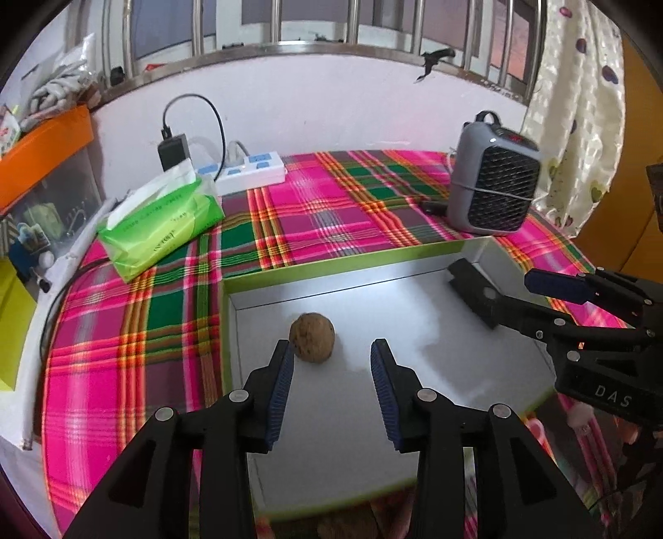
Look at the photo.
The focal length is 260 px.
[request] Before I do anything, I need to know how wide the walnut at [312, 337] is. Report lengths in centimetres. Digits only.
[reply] 2.8
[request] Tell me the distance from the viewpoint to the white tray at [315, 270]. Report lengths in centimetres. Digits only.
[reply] 18.0
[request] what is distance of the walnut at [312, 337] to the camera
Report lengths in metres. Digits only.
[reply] 0.147
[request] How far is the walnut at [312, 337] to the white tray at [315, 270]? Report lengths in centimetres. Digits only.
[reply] 5.2
